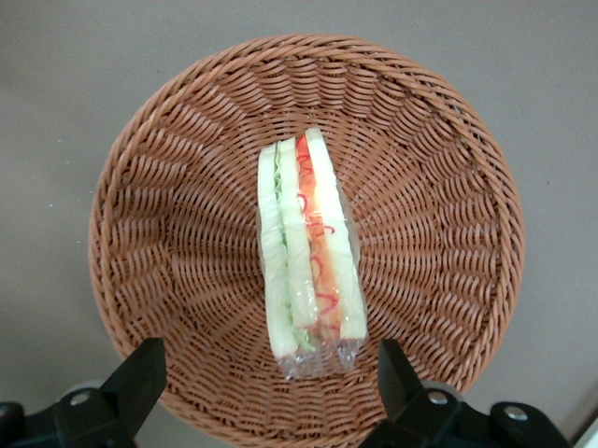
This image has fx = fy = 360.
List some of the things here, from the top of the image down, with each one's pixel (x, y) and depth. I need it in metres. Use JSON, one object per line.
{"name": "brown wicker basket", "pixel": [434, 198], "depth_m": 0.279}
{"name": "wrapped sandwich", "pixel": [317, 326], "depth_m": 0.175}

